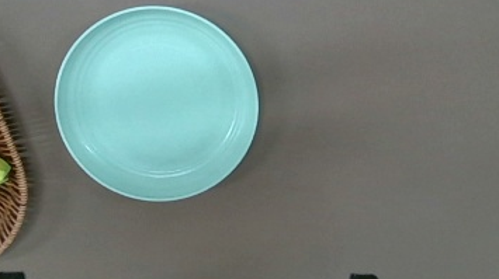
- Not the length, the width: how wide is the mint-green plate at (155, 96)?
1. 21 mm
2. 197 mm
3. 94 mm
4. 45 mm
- 2
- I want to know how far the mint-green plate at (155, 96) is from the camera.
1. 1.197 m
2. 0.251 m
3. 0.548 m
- 3
